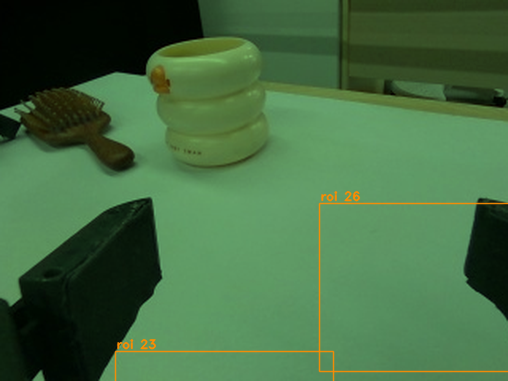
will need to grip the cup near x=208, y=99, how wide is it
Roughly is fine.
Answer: 9 centimeters
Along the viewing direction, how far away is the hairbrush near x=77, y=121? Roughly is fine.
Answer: 40 centimeters
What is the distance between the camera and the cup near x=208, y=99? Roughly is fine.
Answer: 29 centimeters
